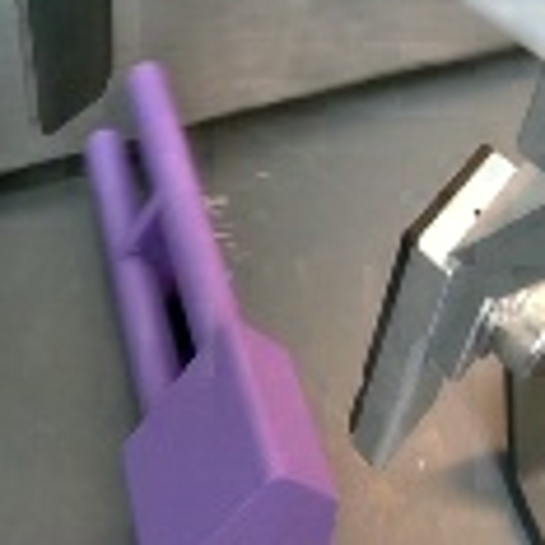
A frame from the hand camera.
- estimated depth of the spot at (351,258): 12 inches
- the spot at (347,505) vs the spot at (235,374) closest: The spot at (235,374)
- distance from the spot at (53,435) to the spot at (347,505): 4 inches
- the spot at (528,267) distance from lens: 4 inches
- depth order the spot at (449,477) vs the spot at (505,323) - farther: The spot at (449,477)
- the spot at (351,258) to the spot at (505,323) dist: 7 inches
